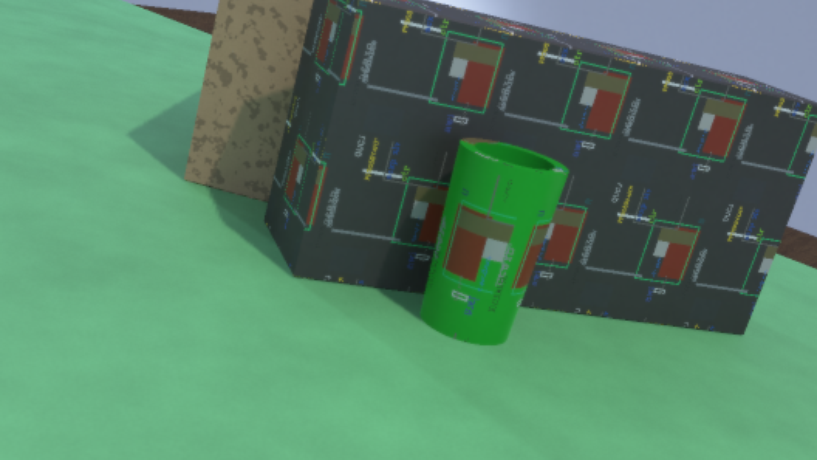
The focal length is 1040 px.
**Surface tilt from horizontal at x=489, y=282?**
87°

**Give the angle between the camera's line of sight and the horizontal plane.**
16°

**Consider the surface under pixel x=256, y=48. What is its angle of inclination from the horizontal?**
90°

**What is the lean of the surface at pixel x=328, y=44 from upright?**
0°

